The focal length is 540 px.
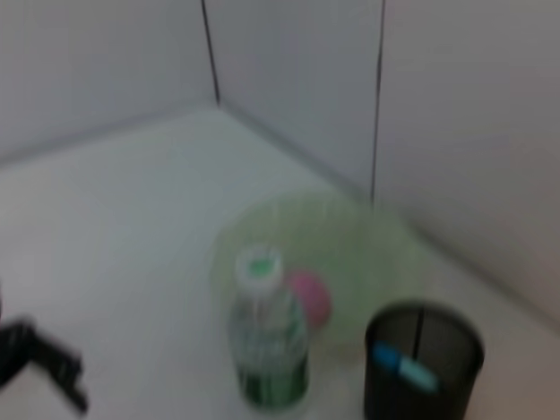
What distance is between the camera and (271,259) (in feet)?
1.17

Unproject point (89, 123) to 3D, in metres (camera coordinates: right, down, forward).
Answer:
(-0.303, -0.138, 0.873)

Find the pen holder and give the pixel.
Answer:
(423, 363)

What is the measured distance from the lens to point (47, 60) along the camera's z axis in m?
0.79

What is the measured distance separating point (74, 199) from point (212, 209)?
18.5cm

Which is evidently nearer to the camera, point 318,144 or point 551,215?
point 551,215

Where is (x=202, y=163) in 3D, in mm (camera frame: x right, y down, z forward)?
(-108, -65, 760)

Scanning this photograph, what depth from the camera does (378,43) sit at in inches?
22.37

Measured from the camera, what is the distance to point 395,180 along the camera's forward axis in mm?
646

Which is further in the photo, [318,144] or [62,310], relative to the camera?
[318,144]

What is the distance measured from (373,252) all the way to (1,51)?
574 mm

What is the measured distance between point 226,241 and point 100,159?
0.31 meters

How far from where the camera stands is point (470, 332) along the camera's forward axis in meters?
0.39

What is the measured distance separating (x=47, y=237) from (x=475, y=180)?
0.49 m

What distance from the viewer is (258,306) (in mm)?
381

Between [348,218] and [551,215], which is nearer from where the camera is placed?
[551,215]

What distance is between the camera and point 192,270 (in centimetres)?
59.4

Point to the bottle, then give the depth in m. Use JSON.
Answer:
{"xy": [267, 341], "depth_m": 0.395}

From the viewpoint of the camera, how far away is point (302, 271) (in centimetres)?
50.8
